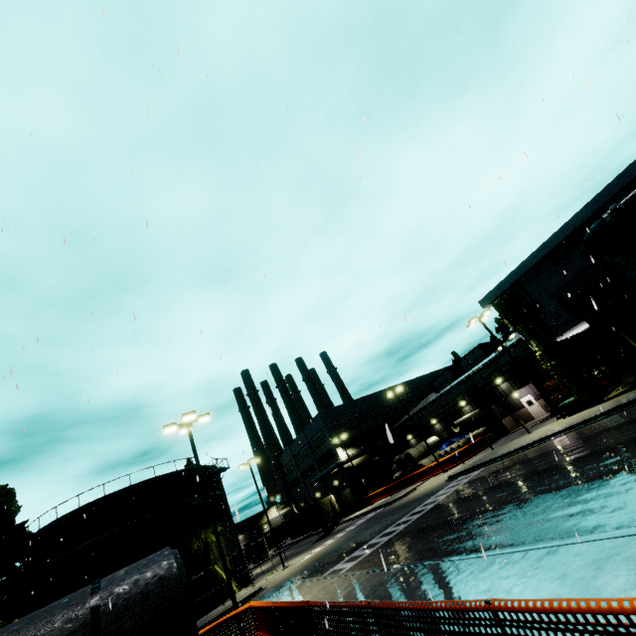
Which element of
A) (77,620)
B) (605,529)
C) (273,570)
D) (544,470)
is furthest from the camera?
(273,570)

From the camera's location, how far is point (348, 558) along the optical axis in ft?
62.5

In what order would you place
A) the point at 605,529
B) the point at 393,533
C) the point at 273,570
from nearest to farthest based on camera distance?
1. the point at 605,529
2. the point at 393,533
3. the point at 273,570

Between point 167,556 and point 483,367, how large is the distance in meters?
39.8

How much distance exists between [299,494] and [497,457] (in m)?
48.6

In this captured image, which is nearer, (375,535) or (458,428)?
(375,535)

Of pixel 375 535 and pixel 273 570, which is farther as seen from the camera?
pixel 273 570

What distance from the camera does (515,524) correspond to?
404 inches

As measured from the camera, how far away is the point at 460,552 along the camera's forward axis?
10500 mm

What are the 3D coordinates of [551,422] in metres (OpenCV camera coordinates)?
(19.98, 8.99, 27.27)

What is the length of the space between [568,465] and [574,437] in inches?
227

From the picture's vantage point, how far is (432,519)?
1716 centimetres

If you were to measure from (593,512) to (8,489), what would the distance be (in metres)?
41.6

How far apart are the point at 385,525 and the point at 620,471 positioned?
18.0 m

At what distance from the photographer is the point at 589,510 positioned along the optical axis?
27.7 ft

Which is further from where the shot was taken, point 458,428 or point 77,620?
point 458,428

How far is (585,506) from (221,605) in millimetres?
31022

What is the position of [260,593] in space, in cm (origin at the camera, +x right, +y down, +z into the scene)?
(-432, 2085, 2405)

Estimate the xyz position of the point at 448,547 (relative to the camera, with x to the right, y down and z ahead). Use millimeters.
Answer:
(4761, 8345, 11586)

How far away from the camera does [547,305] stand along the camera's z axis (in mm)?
24266

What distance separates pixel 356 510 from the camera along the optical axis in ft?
158

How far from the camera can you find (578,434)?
17.8 meters

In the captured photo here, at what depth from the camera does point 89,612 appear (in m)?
4.84
